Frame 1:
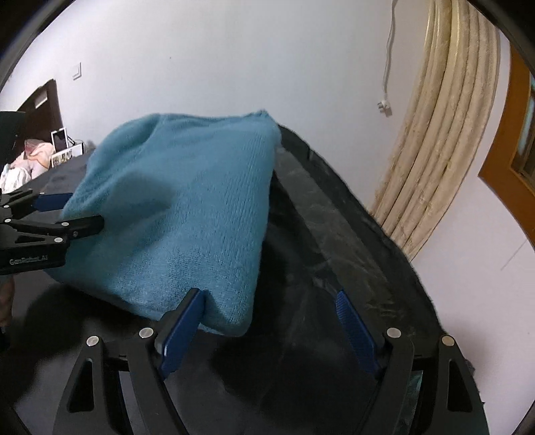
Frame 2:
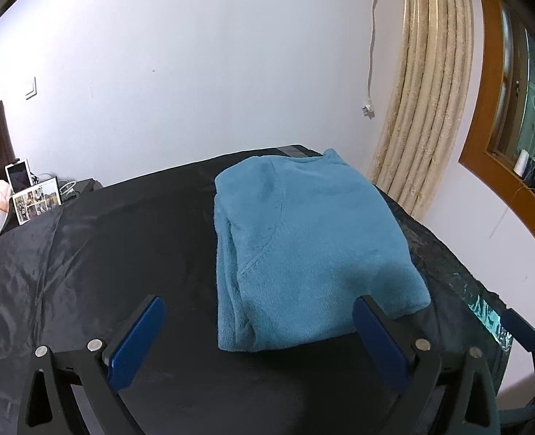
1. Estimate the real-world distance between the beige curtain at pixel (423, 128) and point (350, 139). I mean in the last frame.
~37.9cm
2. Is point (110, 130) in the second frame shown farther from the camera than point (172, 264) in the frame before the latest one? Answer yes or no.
Yes
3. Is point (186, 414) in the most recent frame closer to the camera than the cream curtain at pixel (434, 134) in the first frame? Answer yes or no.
Yes
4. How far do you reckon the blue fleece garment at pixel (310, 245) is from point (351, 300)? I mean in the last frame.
~7.8cm
